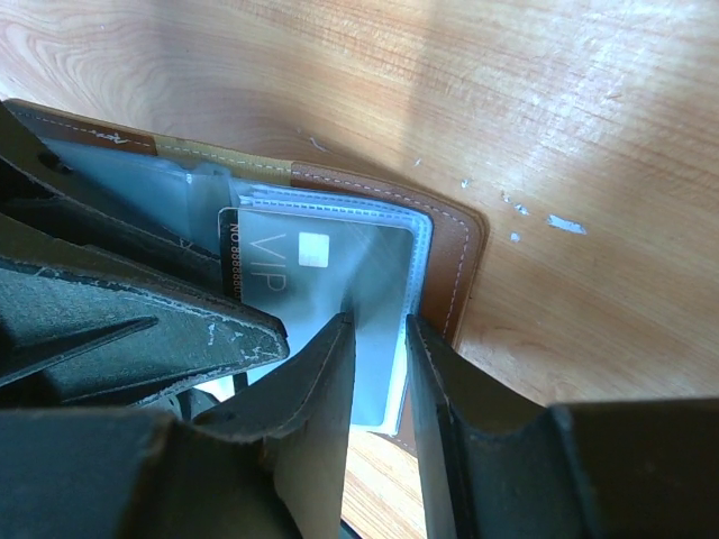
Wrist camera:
Prompt: Which is at less depth: the point at 93,293 or the point at 708,291?
Response: point at 708,291

Prompt: Which is at less depth: the point at 260,73 or the point at 631,158?
Response: point at 631,158

Prompt: Find the distance between the point at 539,345 and the camera. I need it in cm. Just the number.
Response: 12.4

Prompt: how far is the point at 631,158 from the point at 560,374 in real life
I need it in cm. Just the number.
Response: 5.9

